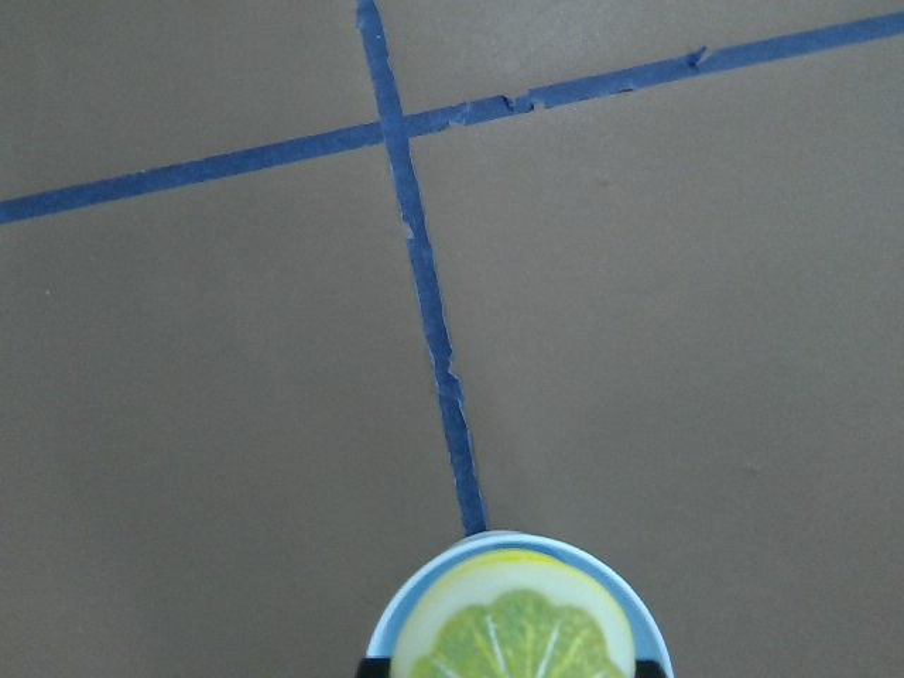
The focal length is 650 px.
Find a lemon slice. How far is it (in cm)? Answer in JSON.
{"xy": [513, 613], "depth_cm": 13.5}
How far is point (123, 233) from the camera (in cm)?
26.9
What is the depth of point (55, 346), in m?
0.263
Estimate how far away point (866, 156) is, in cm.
26.7
